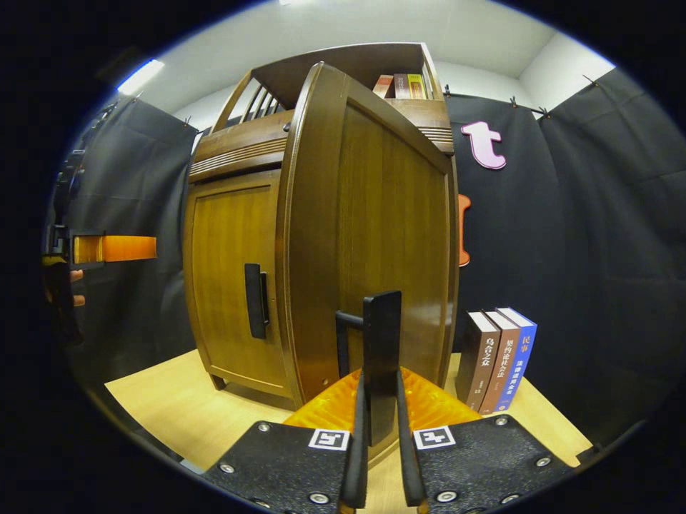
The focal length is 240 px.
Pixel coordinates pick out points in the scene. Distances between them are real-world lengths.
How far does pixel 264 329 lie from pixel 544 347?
108.8 cm

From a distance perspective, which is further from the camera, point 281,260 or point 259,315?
point 259,315

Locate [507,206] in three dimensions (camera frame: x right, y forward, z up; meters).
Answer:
(0.647, 0.721, 0.237)

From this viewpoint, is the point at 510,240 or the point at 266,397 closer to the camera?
the point at 266,397

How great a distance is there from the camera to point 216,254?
43.1cm

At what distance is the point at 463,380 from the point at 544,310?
0.589 m

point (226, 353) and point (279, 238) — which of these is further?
point (226, 353)

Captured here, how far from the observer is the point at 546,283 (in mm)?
660

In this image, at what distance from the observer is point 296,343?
13.4 cm

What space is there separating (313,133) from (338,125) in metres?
0.032

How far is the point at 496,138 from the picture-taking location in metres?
0.713

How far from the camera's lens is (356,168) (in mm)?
172

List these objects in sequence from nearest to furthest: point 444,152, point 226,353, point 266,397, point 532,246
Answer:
point 444,152, point 226,353, point 266,397, point 532,246

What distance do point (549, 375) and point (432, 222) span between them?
1.083 m

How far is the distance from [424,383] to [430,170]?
29.1 cm

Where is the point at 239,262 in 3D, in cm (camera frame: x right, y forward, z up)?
(-20.3, 41.7, -1.1)

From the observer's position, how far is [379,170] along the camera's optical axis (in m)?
0.194

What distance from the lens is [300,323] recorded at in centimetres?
13.7

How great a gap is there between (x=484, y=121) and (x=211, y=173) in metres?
1.110

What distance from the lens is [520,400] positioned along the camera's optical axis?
0.343 m

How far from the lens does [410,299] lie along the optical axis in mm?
238

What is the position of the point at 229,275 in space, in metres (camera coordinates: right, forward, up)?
(-0.232, 0.426, -0.040)

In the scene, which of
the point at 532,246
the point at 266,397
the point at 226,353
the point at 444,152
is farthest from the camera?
the point at 532,246
